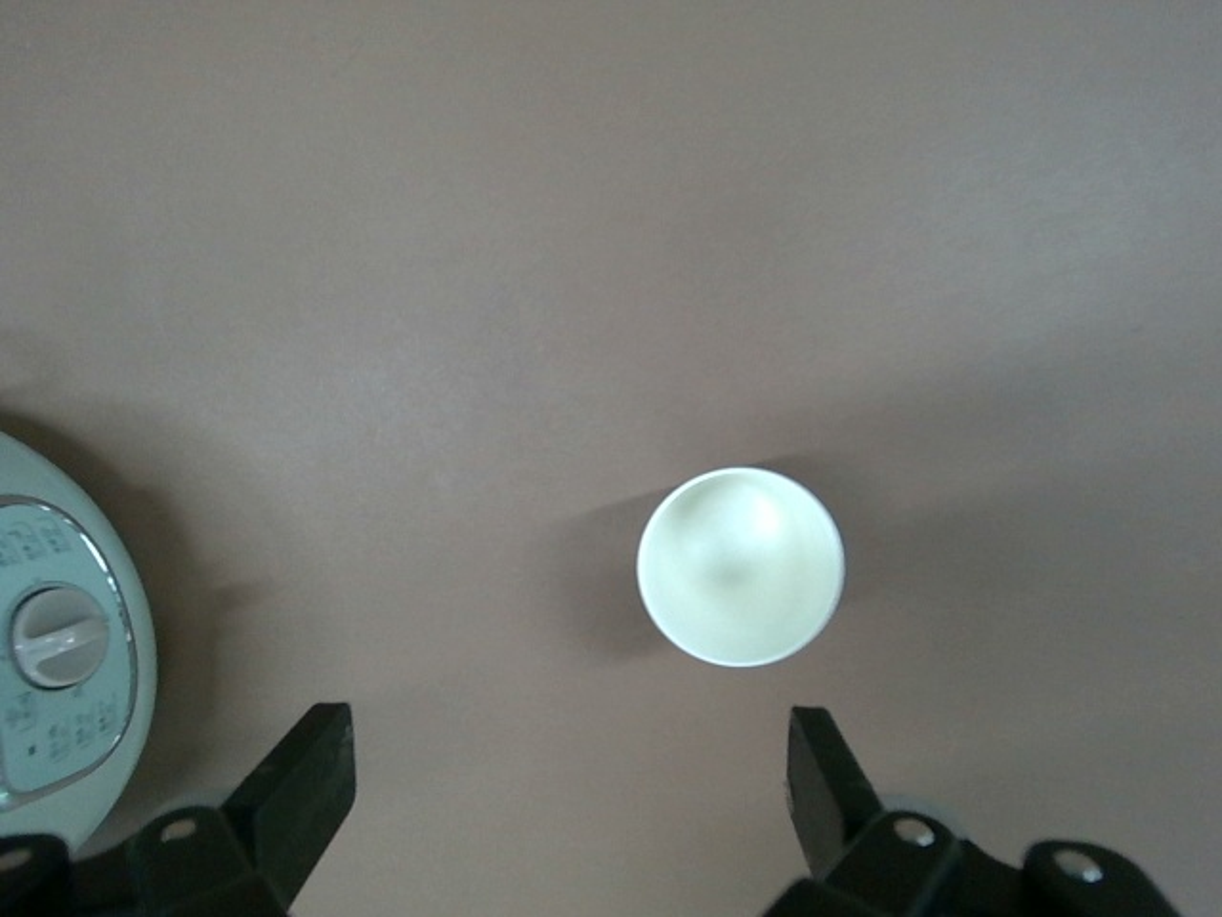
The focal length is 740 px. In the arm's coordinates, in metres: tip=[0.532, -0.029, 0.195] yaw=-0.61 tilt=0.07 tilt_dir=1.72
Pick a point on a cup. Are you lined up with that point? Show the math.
Cup: pixel (743, 566)
Spot straight below the gripper: (616, 576)
Error right in the image ≈ 0.061 m
Error up in the image ≈ 0.006 m
Image right, in the arm's axes = (cos(yaw), sin(yaw)) = (cos(-0.61), sin(-0.61)) = (0.820, -0.573)
Image up, in the arm's axes = (-sin(yaw), cos(yaw)) = (0.573, 0.820)
Move = error right × image right + error up × image up = 0.061 × (0.820, -0.573) + 0.006 × (0.573, 0.820) = (0.053, -0.030) m
Target = tip + move = (0.532, -0.029) + (0.053, -0.030) = (0.585, -0.059) m
Distance to move = √(0.053² + (-0.030)²) = 0.061 m
Lined up (within 0.02 m)? 0.061 ≥ 0.02, so no
